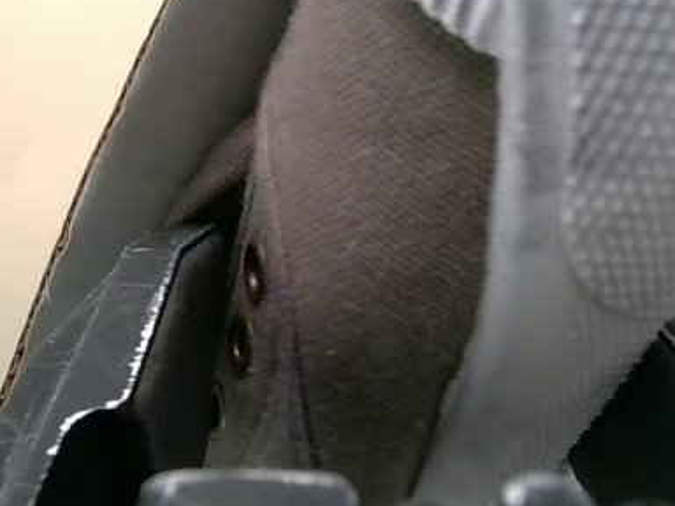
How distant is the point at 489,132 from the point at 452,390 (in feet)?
0.083

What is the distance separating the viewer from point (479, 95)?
60mm

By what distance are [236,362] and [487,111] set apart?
0.042m

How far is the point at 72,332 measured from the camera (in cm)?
6.8

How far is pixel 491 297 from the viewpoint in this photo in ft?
0.201

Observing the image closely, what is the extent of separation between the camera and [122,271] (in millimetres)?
77

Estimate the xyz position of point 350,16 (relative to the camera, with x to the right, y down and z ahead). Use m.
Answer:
(0.001, -0.023, 0.066)

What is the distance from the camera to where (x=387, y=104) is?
0.209ft

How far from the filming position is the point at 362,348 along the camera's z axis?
0.068 m

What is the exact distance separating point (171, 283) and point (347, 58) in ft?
0.099

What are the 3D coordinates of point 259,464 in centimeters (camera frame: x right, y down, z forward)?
(-0.9, 2.4, 8.0)

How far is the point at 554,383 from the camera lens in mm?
66

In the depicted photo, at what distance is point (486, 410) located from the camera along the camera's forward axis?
0.068m

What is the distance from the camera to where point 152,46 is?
0.092 meters

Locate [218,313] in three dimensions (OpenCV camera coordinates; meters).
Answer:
(-0.015, 0.007, 0.086)

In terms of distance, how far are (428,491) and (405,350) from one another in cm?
1.9
